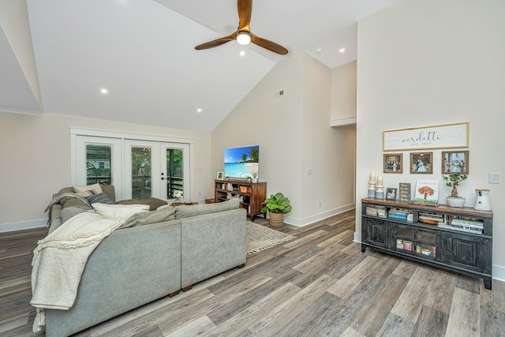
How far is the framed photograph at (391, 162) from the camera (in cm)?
309.6
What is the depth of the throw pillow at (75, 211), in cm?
191.5
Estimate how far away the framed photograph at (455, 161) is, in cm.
262.3
